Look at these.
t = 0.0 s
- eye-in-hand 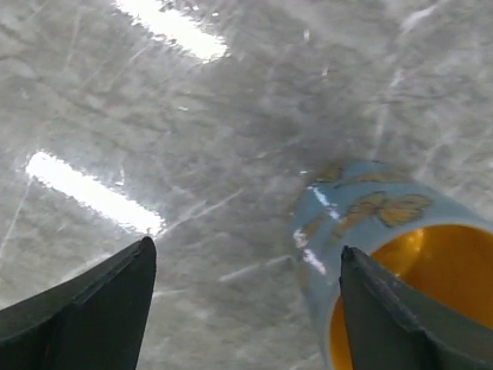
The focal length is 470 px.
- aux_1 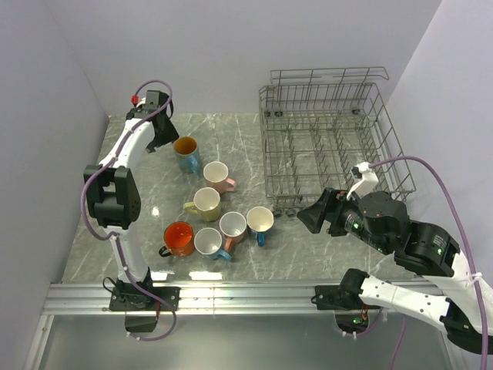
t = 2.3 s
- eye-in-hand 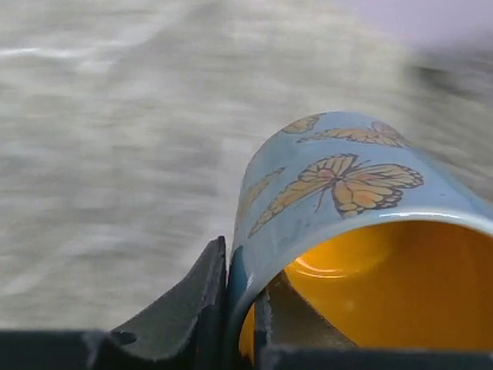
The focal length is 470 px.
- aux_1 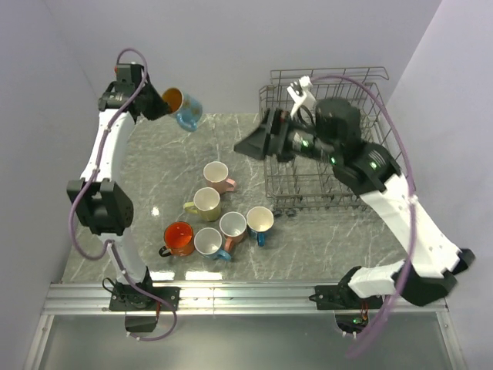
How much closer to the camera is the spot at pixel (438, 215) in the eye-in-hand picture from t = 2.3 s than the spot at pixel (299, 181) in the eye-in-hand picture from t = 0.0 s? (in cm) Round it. 17 cm
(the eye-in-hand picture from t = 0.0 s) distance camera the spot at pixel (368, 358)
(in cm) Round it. 11 cm
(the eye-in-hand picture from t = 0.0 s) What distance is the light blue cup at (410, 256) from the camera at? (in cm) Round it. 26 cm
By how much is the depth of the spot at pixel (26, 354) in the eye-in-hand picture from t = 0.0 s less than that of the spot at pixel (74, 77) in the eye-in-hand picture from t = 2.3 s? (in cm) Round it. 29 cm
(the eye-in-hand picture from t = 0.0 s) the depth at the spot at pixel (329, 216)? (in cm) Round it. 21 cm
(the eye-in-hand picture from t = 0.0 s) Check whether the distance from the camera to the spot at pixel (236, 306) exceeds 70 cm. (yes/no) no
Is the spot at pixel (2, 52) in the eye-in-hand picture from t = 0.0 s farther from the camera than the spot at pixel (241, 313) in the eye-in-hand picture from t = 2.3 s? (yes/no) yes
